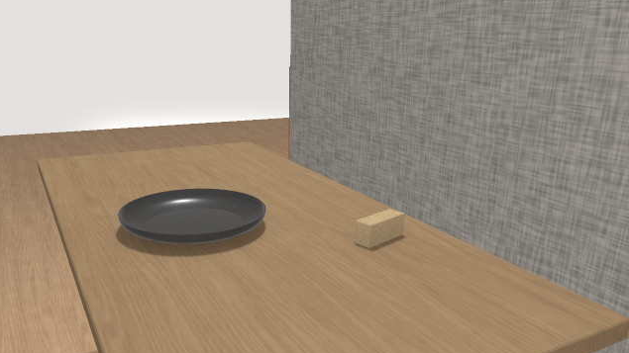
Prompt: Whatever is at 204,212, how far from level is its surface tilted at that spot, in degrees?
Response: 1

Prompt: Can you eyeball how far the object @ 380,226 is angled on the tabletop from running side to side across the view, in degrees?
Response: 45

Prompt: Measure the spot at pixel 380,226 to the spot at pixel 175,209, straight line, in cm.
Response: 38.5

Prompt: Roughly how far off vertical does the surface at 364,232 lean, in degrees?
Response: 0

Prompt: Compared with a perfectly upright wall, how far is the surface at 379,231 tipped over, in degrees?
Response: 0

